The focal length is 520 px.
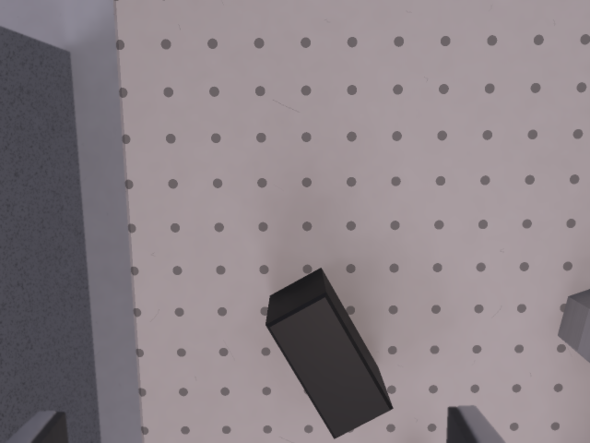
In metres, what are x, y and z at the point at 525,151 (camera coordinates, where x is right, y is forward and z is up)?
(0.117, 0.262, 0.035)

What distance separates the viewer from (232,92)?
0.26 m

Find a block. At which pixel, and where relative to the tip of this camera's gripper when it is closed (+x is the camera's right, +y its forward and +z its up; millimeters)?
(327, 353), offset (23, 112, -11)

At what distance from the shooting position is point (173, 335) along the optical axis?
0.28 metres

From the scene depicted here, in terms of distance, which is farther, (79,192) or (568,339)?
(79,192)

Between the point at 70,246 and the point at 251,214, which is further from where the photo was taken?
the point at 70,246

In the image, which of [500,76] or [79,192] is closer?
[500,76]

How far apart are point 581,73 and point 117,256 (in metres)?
0.82

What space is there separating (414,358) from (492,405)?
5.2cm

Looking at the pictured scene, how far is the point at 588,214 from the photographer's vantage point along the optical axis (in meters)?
0.27

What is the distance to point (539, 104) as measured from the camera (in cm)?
25.8

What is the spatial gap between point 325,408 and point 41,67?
2.395ft

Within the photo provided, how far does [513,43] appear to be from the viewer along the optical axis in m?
0.25

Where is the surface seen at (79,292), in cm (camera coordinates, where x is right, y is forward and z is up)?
(-37.2, 89.2, -12.2)

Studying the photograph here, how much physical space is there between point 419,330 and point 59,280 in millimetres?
696

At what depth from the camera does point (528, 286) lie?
0.27 meters

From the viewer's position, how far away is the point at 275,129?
10.23 inches

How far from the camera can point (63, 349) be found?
2.711 feet
